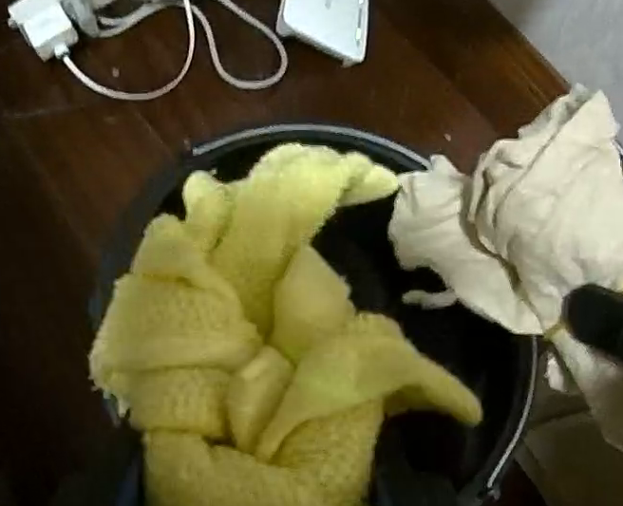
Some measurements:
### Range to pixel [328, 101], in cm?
65.2 cm

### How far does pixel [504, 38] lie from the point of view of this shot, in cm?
70.1 cm

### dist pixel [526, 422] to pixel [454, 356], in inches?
3.7 in

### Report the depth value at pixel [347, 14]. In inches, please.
26.7 in

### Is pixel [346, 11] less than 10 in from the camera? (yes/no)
No

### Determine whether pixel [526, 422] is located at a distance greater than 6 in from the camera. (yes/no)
Yes

